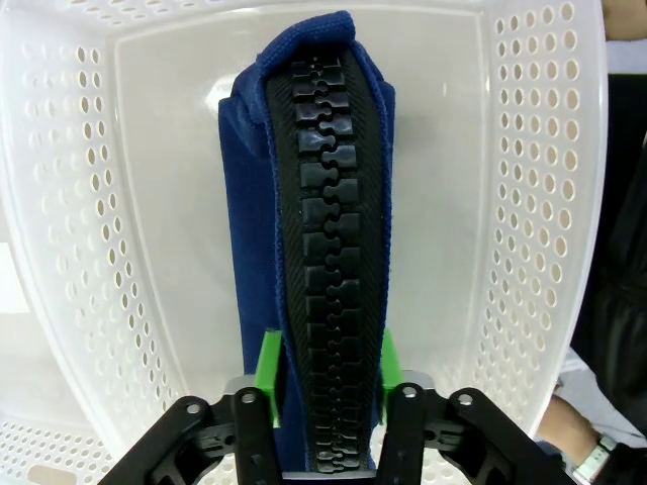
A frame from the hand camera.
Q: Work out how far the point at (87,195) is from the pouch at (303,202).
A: 11.3 cm.
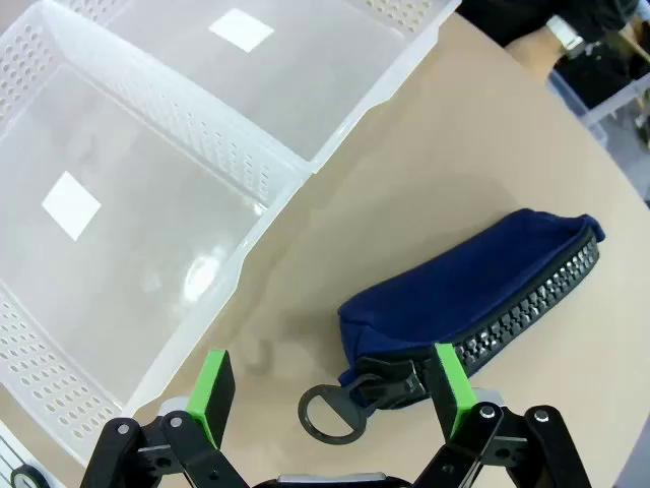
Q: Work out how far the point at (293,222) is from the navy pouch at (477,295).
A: 13.8 cm.
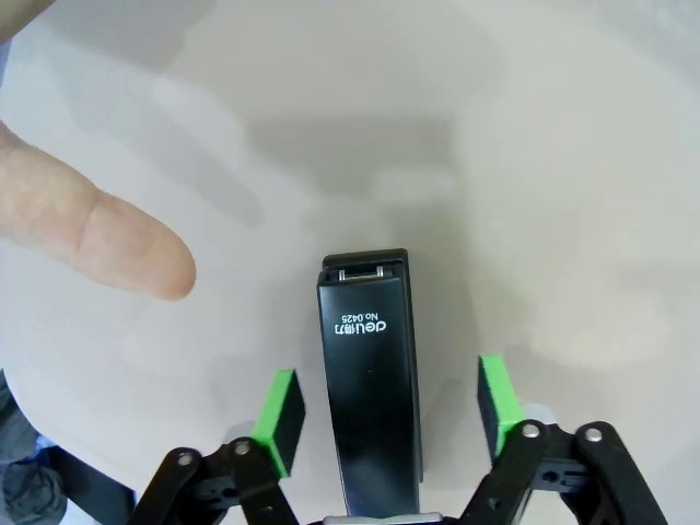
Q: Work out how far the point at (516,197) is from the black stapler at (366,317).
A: 7.6 cm.
